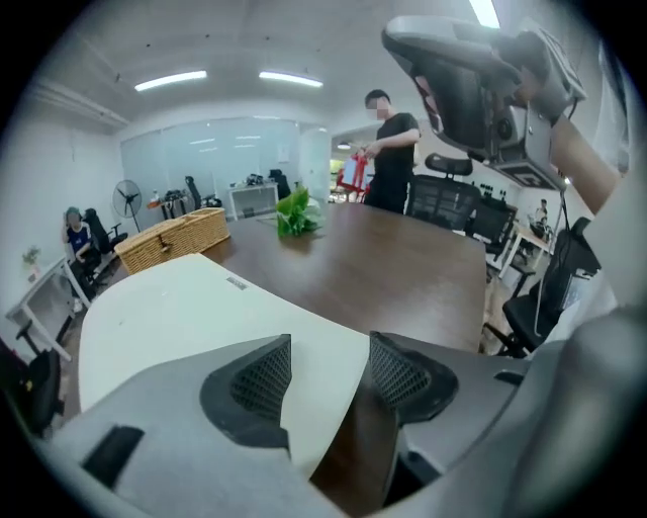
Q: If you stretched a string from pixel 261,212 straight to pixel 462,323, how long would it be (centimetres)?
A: 408.5 cm.
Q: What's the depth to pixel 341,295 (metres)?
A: 0.241 m.
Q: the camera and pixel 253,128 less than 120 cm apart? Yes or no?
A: No.
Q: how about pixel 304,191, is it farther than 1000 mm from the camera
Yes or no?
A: No.
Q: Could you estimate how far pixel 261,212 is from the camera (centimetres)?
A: 356.8 cm.
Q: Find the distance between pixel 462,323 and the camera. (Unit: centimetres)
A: 18.1 cm.
